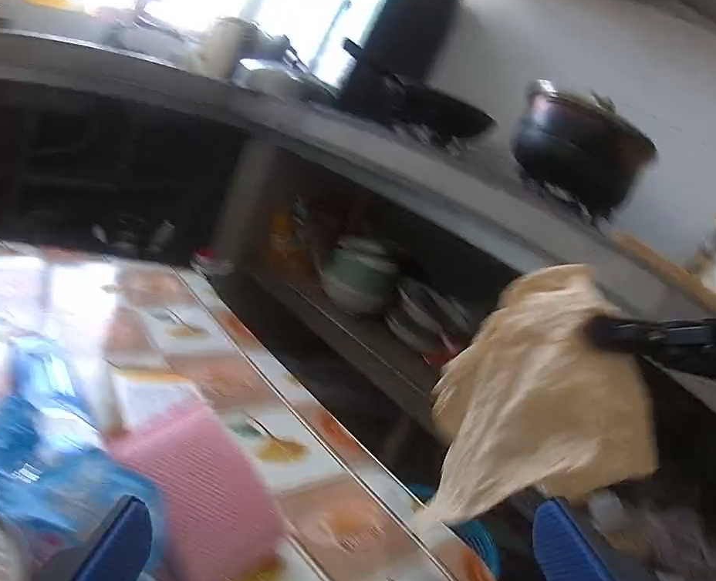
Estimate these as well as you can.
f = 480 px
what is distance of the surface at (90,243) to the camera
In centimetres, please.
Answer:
~120.0 centimeters
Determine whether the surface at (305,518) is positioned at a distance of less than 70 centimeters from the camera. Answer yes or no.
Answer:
yes
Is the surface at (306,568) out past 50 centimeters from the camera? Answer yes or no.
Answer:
no
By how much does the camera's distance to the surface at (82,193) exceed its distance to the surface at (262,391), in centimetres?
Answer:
~87.1 centimeters
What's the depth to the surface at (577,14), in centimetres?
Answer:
~114.2 centimeters
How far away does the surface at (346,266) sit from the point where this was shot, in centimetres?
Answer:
~109.7 centimeters
